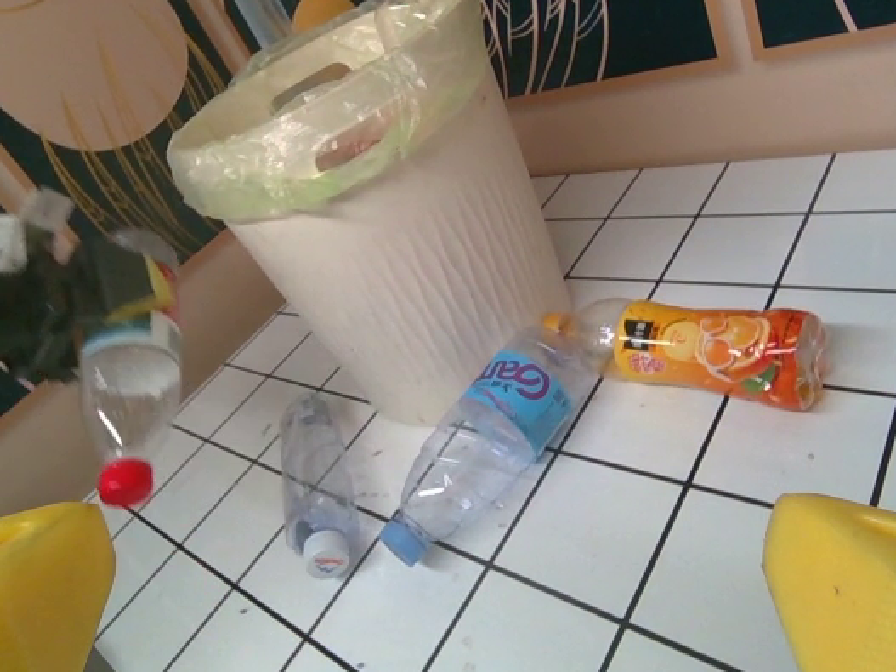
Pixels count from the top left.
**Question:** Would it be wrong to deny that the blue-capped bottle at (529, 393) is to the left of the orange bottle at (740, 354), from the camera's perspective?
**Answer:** yes

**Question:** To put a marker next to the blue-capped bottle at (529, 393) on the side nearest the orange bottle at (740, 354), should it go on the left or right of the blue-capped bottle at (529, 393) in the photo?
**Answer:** right

